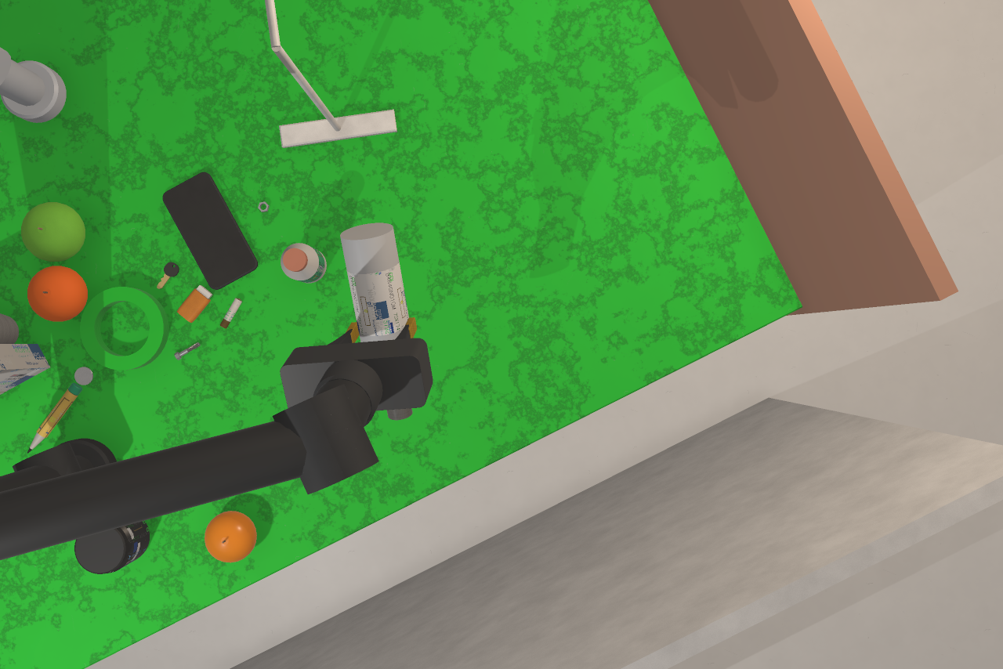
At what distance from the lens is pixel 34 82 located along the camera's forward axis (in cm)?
143.9

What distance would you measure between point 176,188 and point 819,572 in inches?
38.67

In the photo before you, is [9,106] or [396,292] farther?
[9,106]

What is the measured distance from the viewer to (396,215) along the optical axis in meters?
1.506

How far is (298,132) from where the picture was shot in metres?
1.495

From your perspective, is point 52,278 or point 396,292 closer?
point 396,292

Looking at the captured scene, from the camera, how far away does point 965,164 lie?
2.112 m

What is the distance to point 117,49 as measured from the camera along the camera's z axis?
4.948ft

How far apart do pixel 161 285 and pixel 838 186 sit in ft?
2.962

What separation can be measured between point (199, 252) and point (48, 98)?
288mm

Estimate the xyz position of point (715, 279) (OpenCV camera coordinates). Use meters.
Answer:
(0.298, -0.077, 1.505)

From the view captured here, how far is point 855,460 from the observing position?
134.9cm

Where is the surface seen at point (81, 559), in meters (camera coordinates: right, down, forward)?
(-0.544, 0.292, 1.407)

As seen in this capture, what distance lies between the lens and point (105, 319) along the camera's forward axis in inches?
59.26

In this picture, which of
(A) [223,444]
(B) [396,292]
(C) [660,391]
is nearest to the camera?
(A) [223,444]

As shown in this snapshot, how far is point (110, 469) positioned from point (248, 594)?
1.235 meters

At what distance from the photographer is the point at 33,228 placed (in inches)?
56.41
